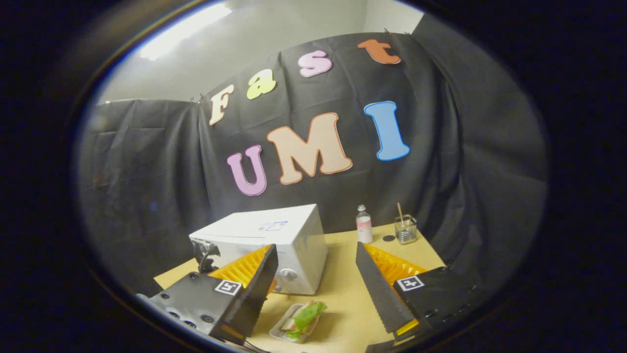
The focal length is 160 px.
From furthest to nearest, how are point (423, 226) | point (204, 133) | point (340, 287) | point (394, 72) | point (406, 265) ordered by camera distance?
point (204, 133)
point (423, 226)
point (394, 72)
point (340, 287)
point (406, 265)

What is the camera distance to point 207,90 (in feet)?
2.999

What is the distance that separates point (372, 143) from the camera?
631 millimetres

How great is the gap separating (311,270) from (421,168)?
0.636 meters

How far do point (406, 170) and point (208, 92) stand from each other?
1578 mm

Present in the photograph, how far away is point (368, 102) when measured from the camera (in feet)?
1.966

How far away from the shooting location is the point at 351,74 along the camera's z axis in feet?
1.947

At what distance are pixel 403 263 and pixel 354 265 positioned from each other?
463 millimetres

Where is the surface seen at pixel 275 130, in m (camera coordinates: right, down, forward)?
(-0.202, -0.292, 0.749)

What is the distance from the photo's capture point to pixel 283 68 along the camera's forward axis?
695 millimetres

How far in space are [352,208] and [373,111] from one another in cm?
51.6

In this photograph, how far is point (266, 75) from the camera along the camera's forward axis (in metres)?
0.728

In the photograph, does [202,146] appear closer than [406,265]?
No

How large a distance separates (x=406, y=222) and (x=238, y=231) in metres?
0.597

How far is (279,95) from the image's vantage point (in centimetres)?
72.2

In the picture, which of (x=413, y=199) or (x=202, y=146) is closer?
(x=413, y=199)

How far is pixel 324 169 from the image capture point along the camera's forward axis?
709 millimetres

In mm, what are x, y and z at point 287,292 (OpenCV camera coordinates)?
(-84, 392, 360)

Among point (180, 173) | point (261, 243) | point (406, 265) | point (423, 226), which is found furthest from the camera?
point (180, 173)

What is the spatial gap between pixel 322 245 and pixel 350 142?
49.0 centimetres

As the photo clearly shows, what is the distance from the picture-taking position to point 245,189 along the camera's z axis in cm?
87.6

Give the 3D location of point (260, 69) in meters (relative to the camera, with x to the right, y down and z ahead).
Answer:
(-0.357, -0.831, 0.736)

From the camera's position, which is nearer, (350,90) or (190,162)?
(350,90)
